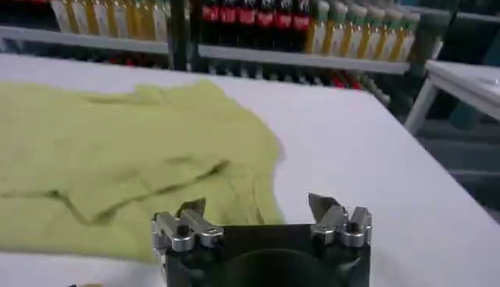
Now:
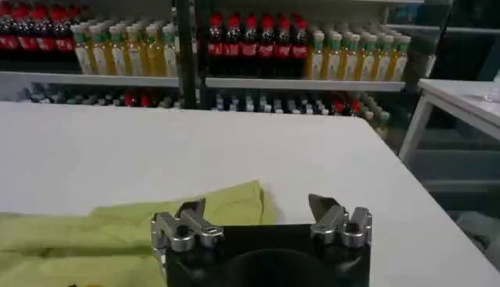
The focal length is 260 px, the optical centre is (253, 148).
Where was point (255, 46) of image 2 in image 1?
[253, 13]
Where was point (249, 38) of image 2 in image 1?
[248, 4]
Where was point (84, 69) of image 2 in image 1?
[62, 25]
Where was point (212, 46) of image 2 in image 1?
[207, 9]
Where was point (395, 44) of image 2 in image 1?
[403, 21]
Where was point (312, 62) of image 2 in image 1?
[313, 36]
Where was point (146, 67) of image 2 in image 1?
[132, 29]
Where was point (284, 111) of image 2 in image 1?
hidden
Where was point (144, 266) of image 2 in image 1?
[103, 242]
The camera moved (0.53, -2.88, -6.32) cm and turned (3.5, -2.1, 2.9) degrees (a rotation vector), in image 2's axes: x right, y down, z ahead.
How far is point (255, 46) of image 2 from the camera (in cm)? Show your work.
Same point in image 1: (253, 13)
Lens distortion: small
Corrected for the turn = (253, 13) rotated by (-3.5, 2.1, -2.9) degrees = (256, 32)
Parallax in y = 32 − 46 = -14 px
Pixels from centre = 32 − 148 = -116 px
Depth = (focal length × move down − pixels from centre × move ahead) / parallax = (260 × (-2.88) − (-116) × (-6.32)) / (-14) = (-748.8 − 733.12) / (-14) = -1481.92 / (-14) = 105.9 cm
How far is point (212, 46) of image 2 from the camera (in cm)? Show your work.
Same point in image 1: (207, 9)
Lens distortion: small
Corrected for the turn = (207, 9) rotated by (-3.5, 2.1, -2.9) degrees = (212, 32)
Parallax in y = 32 − 46 = -14 px
Pixels from centre = 32 − 148 = -116 px
Depth = (focal length × move down − pixels from centre × move ahead) / parallax = (260 × (-2.88) − (-116) × (-6.32)) / (-14) = (-748.8 − 733.12) / (-14) = -1481.92 / (-14) = 105.9 cm
